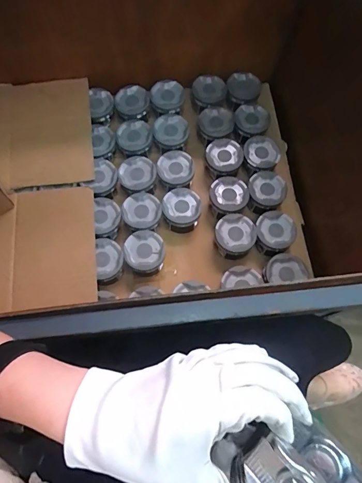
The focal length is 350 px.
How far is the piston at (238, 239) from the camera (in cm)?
81.3
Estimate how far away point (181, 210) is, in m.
0.822
